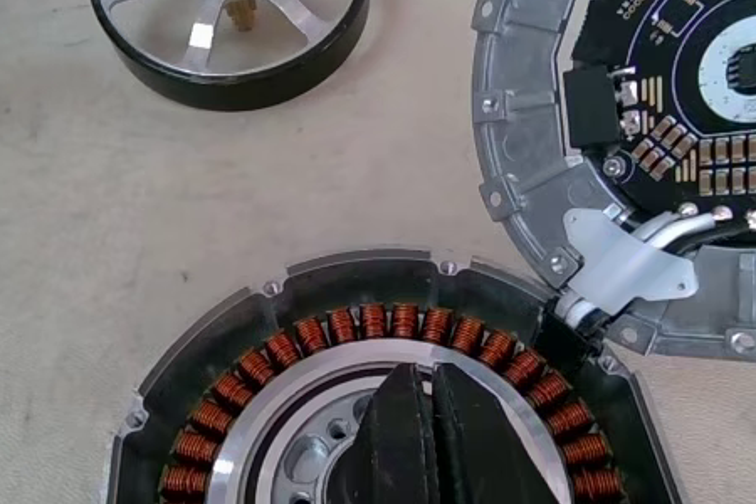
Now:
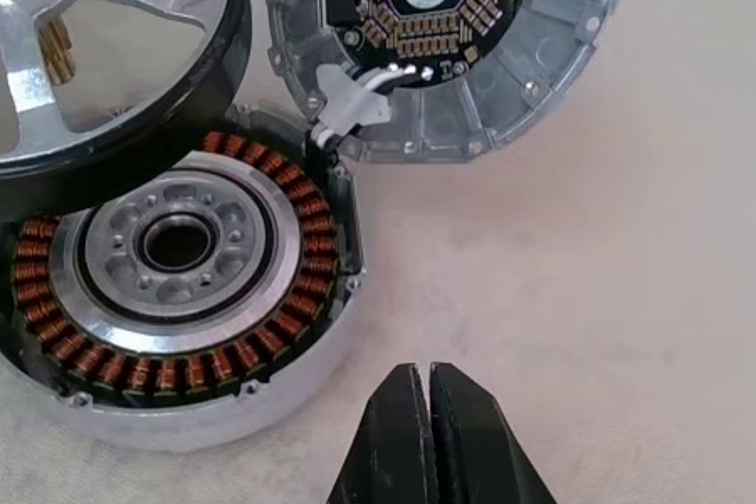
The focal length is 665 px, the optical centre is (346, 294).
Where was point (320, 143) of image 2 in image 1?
[571, 321]
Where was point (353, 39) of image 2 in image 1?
[617, 168]
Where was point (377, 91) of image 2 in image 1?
[672, 251]
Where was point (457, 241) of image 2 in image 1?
[752, 423]
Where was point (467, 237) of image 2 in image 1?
out of view
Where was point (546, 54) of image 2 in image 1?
out of view
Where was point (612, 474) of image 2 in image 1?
out of view
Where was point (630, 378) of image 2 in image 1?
out of view
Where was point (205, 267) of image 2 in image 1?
out of view
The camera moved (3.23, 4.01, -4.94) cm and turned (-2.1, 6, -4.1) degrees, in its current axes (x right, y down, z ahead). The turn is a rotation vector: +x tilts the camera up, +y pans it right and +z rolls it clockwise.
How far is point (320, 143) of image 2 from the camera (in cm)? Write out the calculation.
Same point in image 1: (571, 321)
Lens distortion: small
Corrected for the turn = (571, 321) rotated by (2.1, -6, 4.1) degrees = (494, 309)
Shift in x = 494 - 320 = 174 px
Pixels from centre = 494 - 346 = 148 px
Depth = (focal length * move right - pixels from centre * move ahead) / shift = (665 * 3.23 - 148 * (-4.94)) / 174 = (2147.95 - (-731.12)) / 174 = 2879.07 / 174 = 16.5 cm
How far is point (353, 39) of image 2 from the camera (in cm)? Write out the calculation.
Same point in image 1: (617, 168)
Lens distortion: small
Corrected for the turn = (617, 168) rotated by (2.1, -6, 4.1) degrees = (549, 164)
Shift in x = 549 - 353 = 196 px
Pixels from centre = 549 - 346 = 203 px
Depth = (focal length * move right - pixels from centre * move ahead) / shift = (665 * 3.23 - 203 * (-4.94)) / 196 = (2147.95 - (-1002.82)) / 196 = 3150.77 / 196 = 16.1 cm
